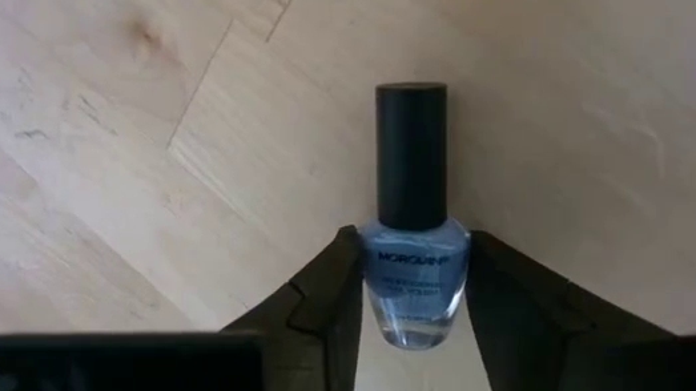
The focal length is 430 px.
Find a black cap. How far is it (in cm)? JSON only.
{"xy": [410, 101], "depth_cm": 7.9}
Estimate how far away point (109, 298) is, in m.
0.116
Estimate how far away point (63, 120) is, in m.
0.102
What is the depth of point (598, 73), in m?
0.078
